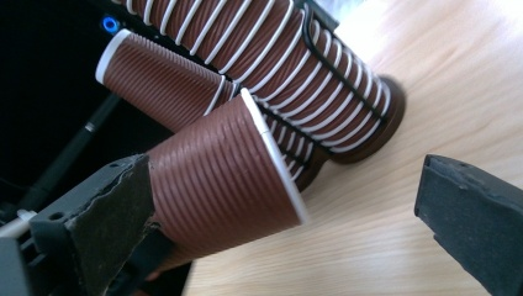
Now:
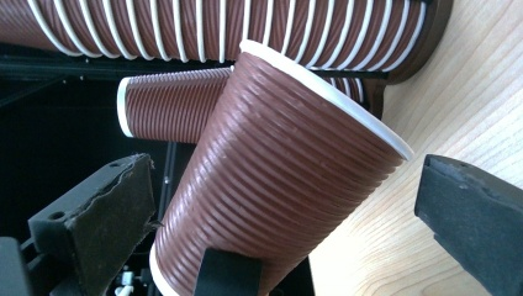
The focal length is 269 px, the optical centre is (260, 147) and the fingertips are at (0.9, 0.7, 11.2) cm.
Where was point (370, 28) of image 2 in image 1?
[339, 117]
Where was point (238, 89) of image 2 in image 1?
[224, 121]
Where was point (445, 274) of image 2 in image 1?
out of view
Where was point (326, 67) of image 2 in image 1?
[295, 123]
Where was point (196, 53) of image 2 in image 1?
[205, 56]
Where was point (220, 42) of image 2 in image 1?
[229, 60]
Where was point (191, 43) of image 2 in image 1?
[207, 47]
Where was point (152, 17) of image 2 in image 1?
[189, 11]
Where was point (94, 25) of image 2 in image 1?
out of view
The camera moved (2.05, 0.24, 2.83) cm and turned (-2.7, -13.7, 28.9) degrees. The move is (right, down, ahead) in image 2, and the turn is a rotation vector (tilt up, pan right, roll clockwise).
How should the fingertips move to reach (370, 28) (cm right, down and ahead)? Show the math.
Same point in image 1: (339, 117)
Lens distortion: small
Without the rotation = (339, 117) rotated by (2.7, 13.7, -28.9) degrees = (382, 46)
Shift in y = 46 − 28 = 18 px
Pixels from centre = 46 − 147 = -101 px
Depth = (focal length × move down − pixels from centre × move ahead) / shift = (269 × 0.24 − (-101) × 2.83) / 18 = (64.56 − (-285.83)) / 18 = 350.39 / 18 = 19.5 cm
Right of the camera = (x − centre x) × depth / focal length = (370 − 260) × 19.5 / 269 = 8.0 cm
Down from the camera = (y − centre y) × depth / focal length = (28 − 147) × 19.5 / 269 = -8.6 cm
From the fingertips = (right, down, depth) − fingertips = (8.0, -8.6, 19.5) − (0.9, 0.7, 11.2) = (7.1, -9.3, 8.3) cm
If I closed now, would that point be between the fingertips? no
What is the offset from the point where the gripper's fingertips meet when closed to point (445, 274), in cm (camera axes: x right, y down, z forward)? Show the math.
Same point in image 1: out of view, so can't triangulate
Depth by eye ≈ 18.7 cm
Right of the camera ≈ 13.0 cm
Down from the camera ≈ 8.9 cm
From the fingertips = (right, down, depth) − fingertips = (13.0, 8.9, 18.7) − (0.9, 0.7, 11.2) = (12.1, 8.2, 7.5) cm
If I closed now, would that point be between the fingertips? no
